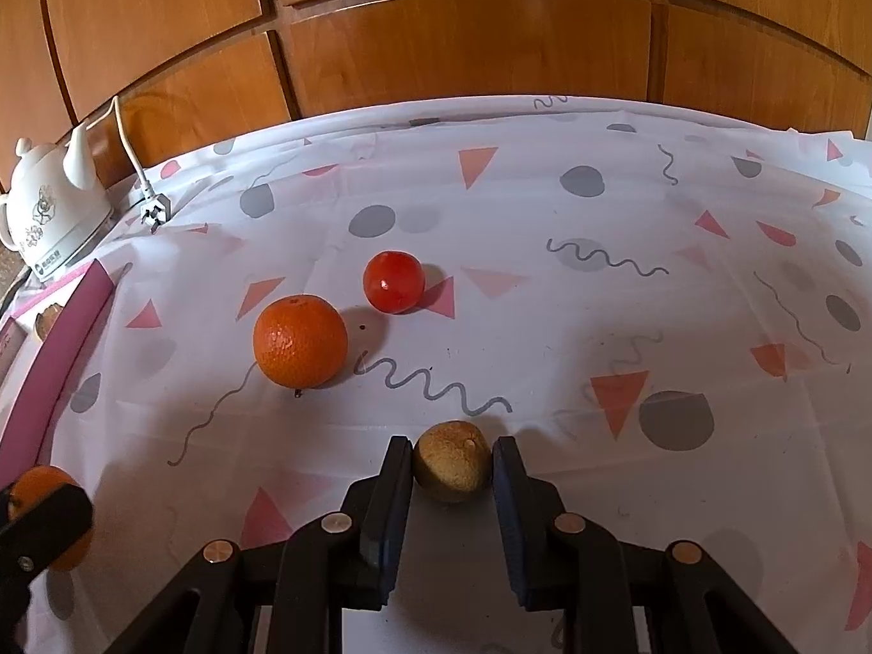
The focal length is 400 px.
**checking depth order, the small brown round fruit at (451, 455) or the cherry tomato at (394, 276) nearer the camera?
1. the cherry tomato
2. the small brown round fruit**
2

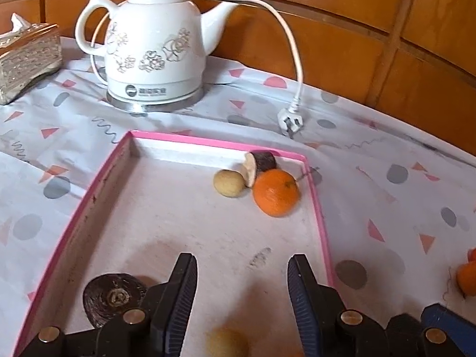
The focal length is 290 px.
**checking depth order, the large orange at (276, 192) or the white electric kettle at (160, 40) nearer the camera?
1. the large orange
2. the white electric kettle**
1

